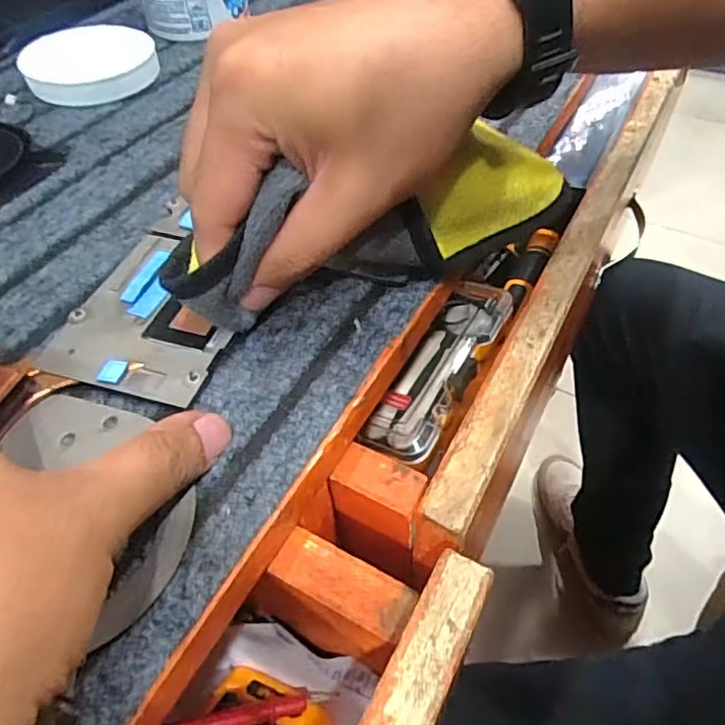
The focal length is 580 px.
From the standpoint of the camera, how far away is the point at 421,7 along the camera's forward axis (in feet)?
0.56

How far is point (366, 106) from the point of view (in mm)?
170

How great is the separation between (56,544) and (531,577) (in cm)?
90.9

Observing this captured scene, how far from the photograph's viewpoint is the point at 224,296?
21.1 cm

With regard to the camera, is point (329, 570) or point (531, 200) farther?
point (531, 200)

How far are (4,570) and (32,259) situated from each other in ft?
0.65

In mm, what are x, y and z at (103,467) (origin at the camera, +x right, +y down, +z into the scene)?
(-68, 27, 161)

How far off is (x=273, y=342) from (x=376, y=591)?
0.10 meters

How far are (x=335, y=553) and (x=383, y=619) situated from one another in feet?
0.09

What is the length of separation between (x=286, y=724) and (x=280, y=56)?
10.38 inches

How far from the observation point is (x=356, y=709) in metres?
0.27

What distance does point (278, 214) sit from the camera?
0.19 metres

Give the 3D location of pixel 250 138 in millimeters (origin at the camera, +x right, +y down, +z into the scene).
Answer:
(-33, -68, 174)

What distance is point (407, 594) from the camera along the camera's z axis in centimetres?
19.5

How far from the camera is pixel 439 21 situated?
170 mm

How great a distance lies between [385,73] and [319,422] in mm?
117

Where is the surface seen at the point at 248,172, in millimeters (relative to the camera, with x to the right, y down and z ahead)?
(-35, -60, 182)

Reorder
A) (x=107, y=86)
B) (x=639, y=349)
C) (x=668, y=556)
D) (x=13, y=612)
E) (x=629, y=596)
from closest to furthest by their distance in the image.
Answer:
(x=13, y=612) → (x=107, y=86) → (x=639, y=349) → (x=629, y=596) → (x=668, y=556)

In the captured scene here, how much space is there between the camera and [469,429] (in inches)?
8.22

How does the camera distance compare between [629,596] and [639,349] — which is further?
[629,596]

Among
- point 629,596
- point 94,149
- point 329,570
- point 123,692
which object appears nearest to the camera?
point 123,692

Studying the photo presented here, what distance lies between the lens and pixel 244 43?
165 millimetres

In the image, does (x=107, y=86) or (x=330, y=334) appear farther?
(x=107, y=86)
